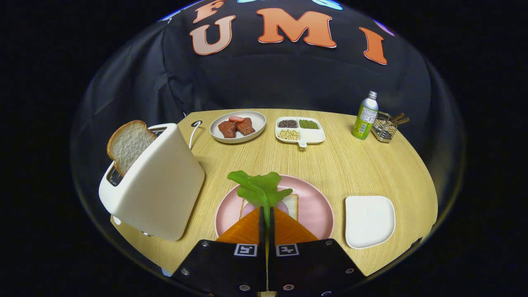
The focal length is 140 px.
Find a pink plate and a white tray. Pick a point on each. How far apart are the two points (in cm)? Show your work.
Pink plate: at (316, 213), depth: about 21.3 cm
White tray: at (312, 135), depth: about 40.7 cm
Difference across the image: about 19.9 cm
Depth difference = 40.7 - 21.3 = 19.4 cm
Total distance = sqrt(difference across the image^2 + depth difference^2) = sqrt(19.9^2 + 19.4^2) = 27.8 cm
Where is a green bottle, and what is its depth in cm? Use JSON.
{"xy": [367, 114], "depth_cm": 32.3}
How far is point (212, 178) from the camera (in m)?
0.303
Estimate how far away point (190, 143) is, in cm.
39.5
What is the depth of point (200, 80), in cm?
65.2
